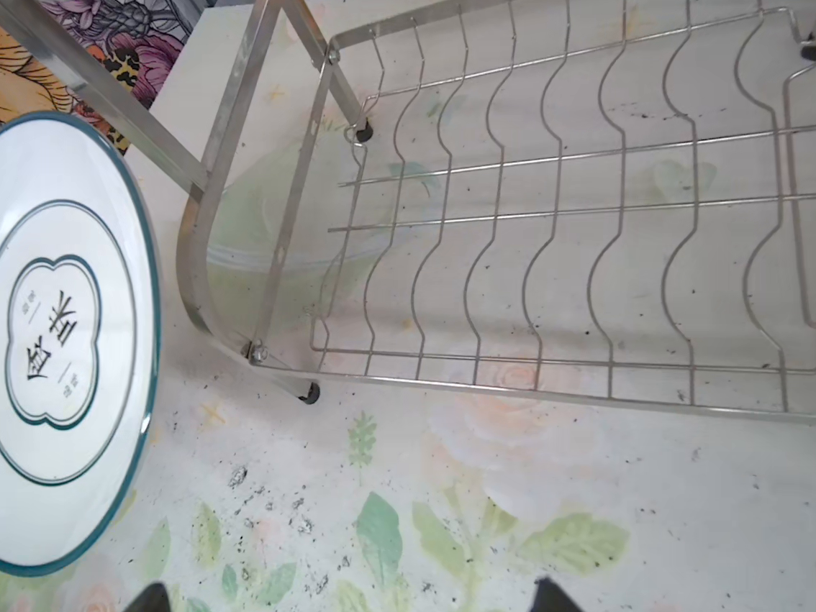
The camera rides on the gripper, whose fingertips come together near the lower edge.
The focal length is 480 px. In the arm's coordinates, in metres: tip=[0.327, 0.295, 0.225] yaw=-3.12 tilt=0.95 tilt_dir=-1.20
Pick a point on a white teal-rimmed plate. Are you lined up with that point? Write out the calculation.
White teal-rimmed plate: pixel (39, 312)
Going straight down, the gripper lands at: (515, 573)
Error right in the image ≈ -0.193 m
Error up in the image ≈ 0.110 m
Image right, in the arm's axes = (cos(yaw), sin(yaw)) = (cos(-3.12), sin(-3.12)) = (-1.000, -0.022)
Image up, in the arm's axes = (-sin(yaw), cos(yaw)) = (0.022, -1.000)
Move = error right · image right + error up · image up = -0.193 · (-1.000, -0.022) + 0.110 · (0.022, -1.000) = (0.195, -0.106) m
Target = tip + move = (0.327, 0.295) + (0.195, -0.106) = (0.522, 0.189) m
Length of the move = √(0.195² + (-0.106)²) = 0.222 m
Lined up (within 0.02 m)? 0.222 ≥ 0.02, so no
